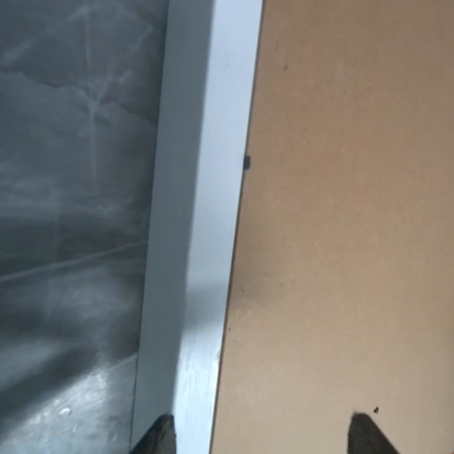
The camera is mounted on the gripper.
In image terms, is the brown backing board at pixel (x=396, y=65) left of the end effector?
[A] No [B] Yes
[A] No

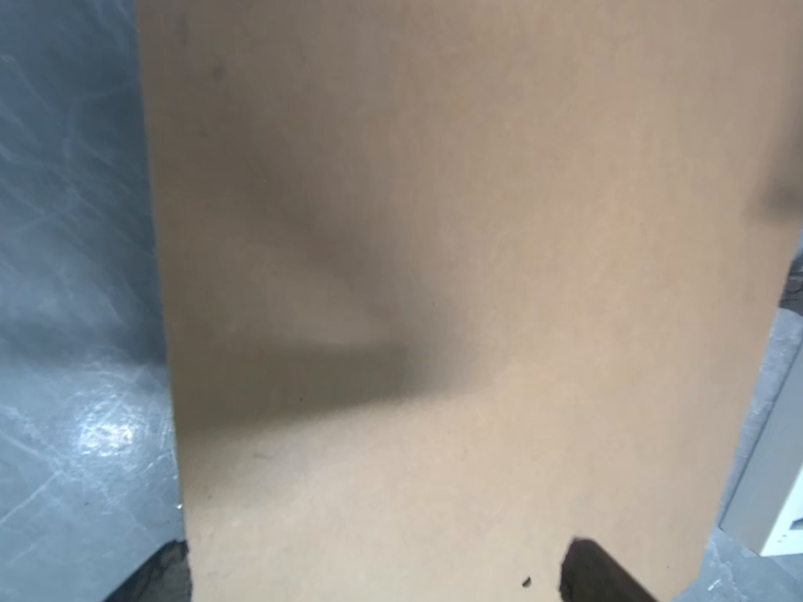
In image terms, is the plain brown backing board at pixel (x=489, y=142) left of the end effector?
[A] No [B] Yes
[A] No

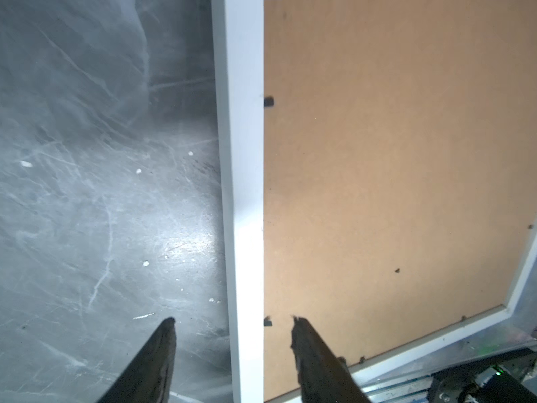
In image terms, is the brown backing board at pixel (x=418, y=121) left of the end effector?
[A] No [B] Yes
[A] No

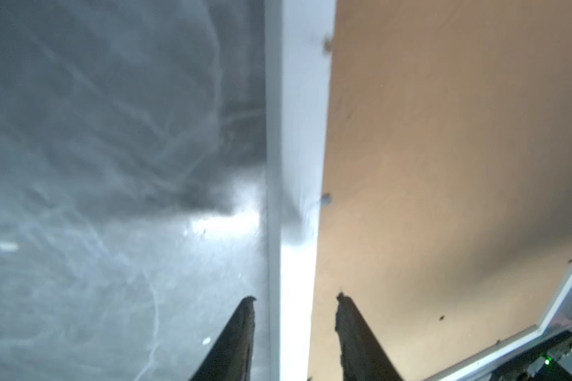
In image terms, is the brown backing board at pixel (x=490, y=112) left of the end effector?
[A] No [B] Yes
[A] No

